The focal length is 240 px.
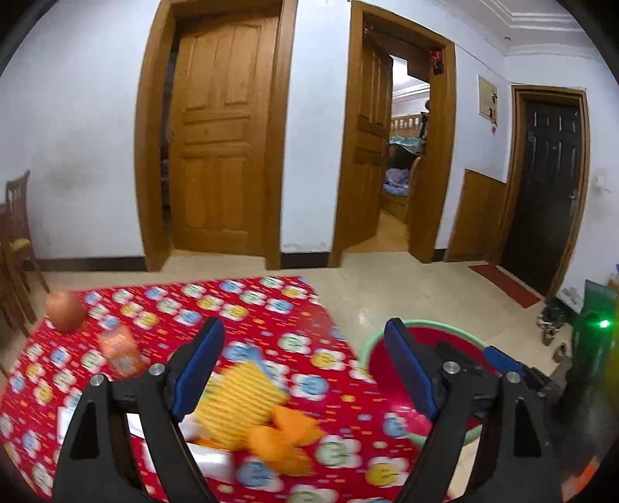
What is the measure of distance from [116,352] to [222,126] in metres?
1.647

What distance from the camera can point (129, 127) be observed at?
1.017m

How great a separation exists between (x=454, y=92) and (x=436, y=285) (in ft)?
5.255

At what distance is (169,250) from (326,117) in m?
1.545

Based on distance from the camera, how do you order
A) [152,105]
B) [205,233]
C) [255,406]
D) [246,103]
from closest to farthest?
[255,406], [152,105], [246,103], [205,233]

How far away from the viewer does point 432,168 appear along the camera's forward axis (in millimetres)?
1708

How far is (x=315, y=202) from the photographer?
1.516 meters

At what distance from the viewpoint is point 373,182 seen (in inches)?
82.62

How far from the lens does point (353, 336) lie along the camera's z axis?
1.095 meters

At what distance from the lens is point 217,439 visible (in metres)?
0.144

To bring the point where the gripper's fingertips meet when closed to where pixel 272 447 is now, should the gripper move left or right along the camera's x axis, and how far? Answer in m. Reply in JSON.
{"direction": "left", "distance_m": 0.027}

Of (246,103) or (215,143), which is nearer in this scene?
(246,103)

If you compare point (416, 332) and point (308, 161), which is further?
point (308, 161)

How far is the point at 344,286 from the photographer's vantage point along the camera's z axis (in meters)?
1.525

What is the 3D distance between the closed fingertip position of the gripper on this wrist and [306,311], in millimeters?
244

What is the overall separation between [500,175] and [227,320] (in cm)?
264.1

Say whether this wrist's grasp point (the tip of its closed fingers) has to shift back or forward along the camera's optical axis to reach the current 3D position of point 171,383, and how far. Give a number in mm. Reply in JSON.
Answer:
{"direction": "back", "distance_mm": 67}

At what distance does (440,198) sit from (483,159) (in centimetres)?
67.0

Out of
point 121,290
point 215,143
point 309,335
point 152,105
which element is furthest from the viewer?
point 215,143

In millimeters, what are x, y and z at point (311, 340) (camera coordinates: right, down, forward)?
(7, 114, 309)

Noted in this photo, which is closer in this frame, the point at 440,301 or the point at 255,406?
the point at 255,406

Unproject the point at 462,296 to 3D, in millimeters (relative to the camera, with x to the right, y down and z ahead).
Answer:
(1135, 290, 1451)

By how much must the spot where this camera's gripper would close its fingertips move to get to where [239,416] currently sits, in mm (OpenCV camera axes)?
(-58, 103, 35)

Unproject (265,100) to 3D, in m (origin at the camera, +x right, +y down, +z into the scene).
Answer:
(-0.275, -1.048, 1.336)

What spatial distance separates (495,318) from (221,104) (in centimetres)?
240.4

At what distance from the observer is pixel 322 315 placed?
1.190 ft

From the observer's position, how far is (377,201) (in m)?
2.279
